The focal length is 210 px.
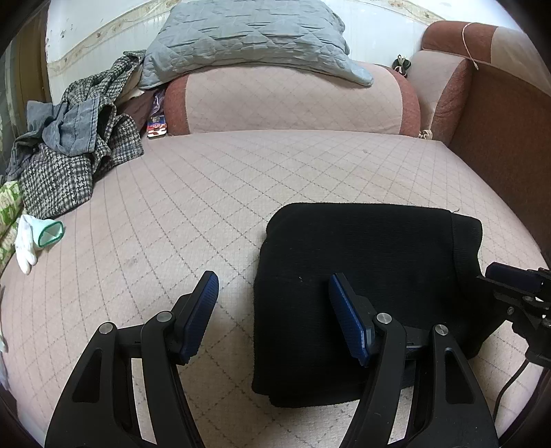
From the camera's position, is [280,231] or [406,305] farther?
[280,231]

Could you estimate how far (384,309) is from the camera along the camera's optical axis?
0.111 meters

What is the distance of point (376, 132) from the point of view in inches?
20.44

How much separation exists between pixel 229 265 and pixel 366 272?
0.405 ft

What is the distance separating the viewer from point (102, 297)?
15.7 cm

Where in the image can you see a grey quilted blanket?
(251, 38)

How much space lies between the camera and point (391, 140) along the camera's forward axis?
456 mm

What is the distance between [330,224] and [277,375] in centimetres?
10.7

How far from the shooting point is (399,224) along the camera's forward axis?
0.139m

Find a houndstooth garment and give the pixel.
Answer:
[62,176]

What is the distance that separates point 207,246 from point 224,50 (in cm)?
52.1

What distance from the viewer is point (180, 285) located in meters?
0.178

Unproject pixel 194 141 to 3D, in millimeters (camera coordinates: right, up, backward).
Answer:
(-184, 197, -449)

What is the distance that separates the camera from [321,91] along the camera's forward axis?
18.42 inches

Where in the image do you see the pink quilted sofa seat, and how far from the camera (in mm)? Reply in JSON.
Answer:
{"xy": [207, 193], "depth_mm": 284}

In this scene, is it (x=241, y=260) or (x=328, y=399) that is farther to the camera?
(x=241, y=260)

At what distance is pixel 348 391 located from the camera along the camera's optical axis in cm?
8.2

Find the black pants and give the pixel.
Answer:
(365, 293)

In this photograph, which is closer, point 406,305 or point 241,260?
point 406,305

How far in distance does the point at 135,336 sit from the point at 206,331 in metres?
0.093

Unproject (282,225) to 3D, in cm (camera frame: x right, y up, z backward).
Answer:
(0.8, 0.0, -16.1)

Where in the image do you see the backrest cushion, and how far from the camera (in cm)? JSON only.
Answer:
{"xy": [293, 103], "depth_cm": 48.9}

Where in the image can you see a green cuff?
[34, 238]
